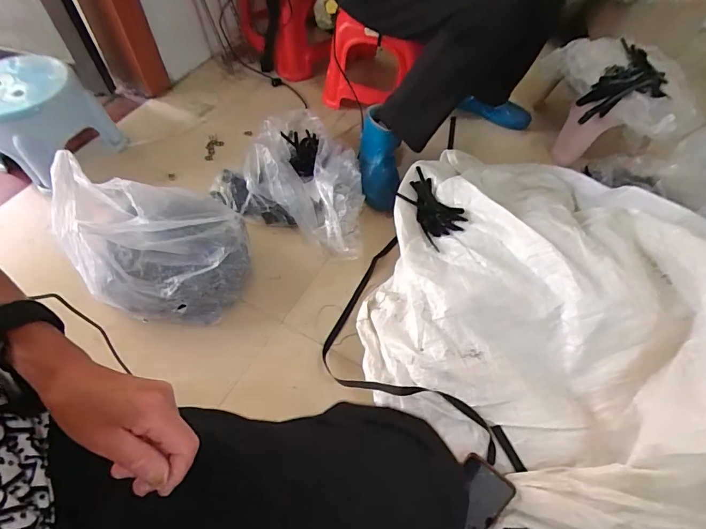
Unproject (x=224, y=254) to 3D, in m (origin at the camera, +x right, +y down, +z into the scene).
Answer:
(-0.245, -0.019, 0.785)

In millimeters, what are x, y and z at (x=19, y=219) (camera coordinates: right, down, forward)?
(-861, -117, 1060)

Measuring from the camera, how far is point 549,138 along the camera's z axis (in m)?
1.133

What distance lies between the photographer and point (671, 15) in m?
1.140

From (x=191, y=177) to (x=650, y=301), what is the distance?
0.996 m

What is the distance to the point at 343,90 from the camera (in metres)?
1.167

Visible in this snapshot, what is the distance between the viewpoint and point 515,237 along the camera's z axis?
28.59 inches

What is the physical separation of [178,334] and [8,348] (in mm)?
518

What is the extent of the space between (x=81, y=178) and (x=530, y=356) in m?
0.901

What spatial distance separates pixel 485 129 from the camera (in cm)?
118.0

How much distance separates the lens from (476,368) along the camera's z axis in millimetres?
621

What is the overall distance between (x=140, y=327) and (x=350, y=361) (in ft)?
1.343

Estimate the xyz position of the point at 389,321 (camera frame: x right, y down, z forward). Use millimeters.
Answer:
(64, 100, 716)

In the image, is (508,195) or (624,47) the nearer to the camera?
(508,195)

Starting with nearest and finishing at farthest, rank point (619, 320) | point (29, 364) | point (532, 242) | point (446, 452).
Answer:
point (29, 364)
point (446, 452)
point (619, 320)
point (532, 242)

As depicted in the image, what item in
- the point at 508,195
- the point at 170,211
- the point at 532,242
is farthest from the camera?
the point at 508,195

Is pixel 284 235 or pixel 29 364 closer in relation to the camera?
pixel 29 364

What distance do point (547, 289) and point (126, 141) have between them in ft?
3.669

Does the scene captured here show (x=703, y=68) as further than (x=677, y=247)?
Yes

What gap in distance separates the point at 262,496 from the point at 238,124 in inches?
41.36

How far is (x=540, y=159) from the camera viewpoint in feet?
3.770

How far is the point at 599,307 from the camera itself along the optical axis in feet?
2.048

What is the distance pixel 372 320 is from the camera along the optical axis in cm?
73.2
